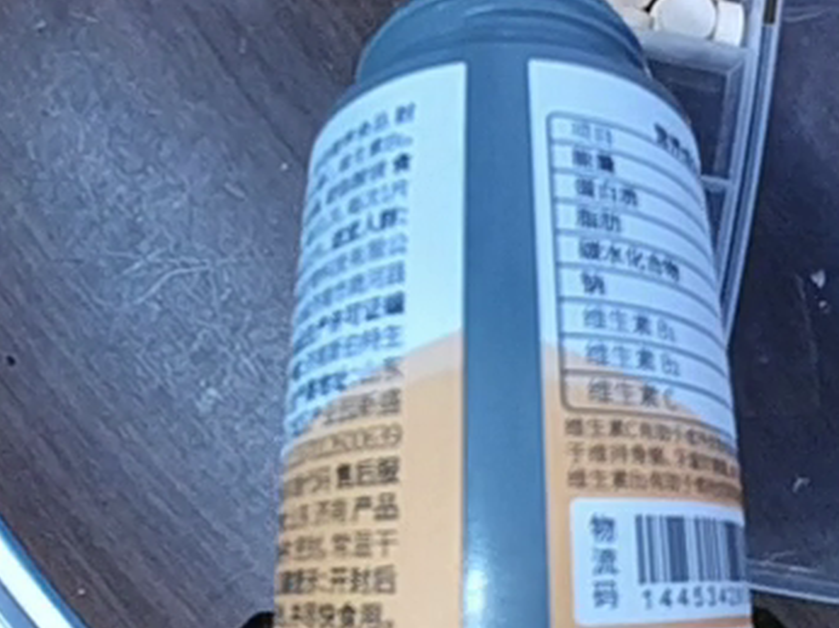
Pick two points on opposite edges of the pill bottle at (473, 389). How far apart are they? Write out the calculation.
Physical span: about 4.5 cm
Edges: (289, 389), (728, 389)
Span in the image = 728 - 289 = 439 px
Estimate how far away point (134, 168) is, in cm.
16.9
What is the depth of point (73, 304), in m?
0.168
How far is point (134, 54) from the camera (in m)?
0.169
